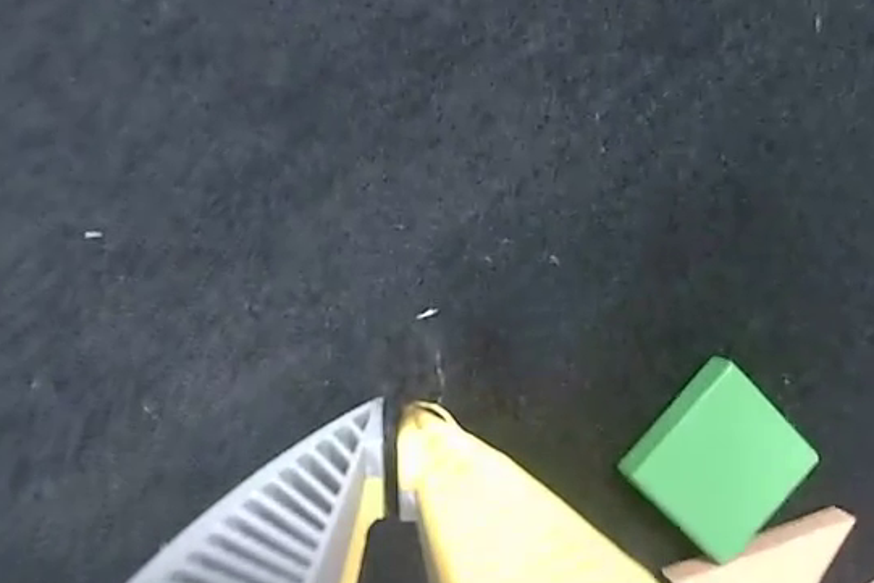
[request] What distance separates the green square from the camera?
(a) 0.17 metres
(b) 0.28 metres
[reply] (a)
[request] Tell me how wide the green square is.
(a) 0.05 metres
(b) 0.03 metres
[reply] (b)
